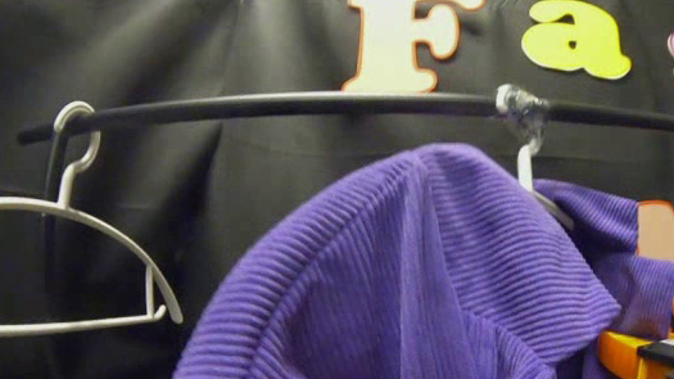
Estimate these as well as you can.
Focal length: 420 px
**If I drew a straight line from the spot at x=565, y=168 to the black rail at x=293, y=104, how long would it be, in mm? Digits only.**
498

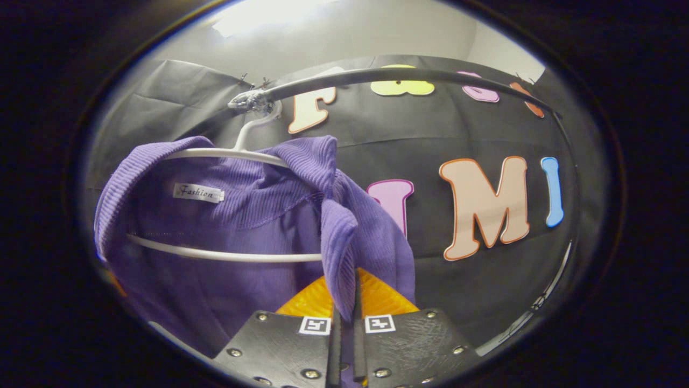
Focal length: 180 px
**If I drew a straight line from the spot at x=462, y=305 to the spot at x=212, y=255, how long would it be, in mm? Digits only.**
624

